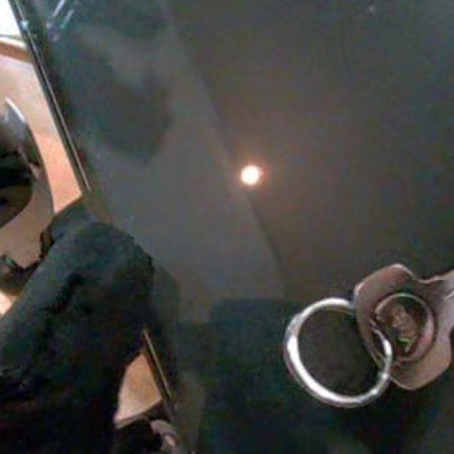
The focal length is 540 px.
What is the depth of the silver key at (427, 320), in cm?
11.8
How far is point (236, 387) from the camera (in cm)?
12.0
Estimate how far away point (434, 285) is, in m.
0.126
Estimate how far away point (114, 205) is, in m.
0.129
